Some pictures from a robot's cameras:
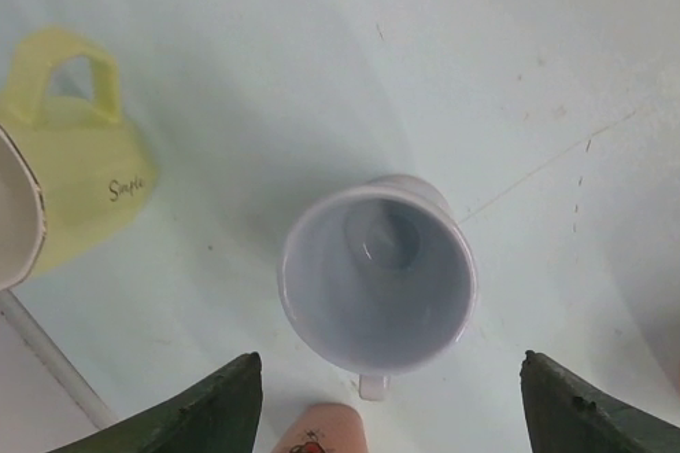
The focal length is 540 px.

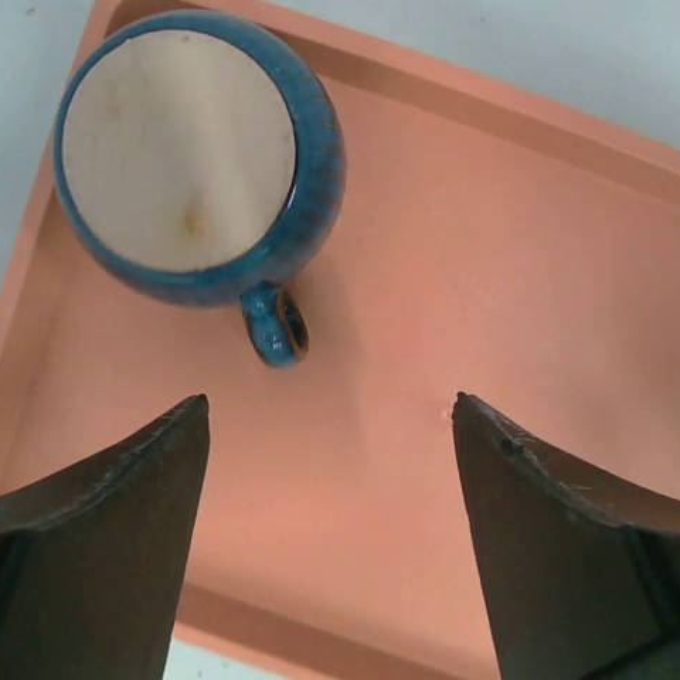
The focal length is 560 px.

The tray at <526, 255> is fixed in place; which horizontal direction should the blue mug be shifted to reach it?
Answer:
Right
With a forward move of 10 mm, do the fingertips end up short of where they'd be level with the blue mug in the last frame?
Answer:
Yep
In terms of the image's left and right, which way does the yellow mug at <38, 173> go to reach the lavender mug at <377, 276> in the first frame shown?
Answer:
Right
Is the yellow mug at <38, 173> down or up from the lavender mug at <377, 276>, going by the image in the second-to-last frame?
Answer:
Up
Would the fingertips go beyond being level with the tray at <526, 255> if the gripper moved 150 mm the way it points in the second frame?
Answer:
Yep
